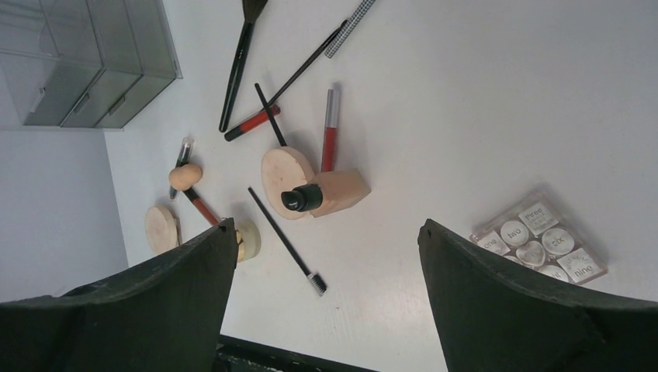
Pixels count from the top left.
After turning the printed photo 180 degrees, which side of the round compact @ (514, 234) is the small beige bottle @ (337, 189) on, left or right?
right
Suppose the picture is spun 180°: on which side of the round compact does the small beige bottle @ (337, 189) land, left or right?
right
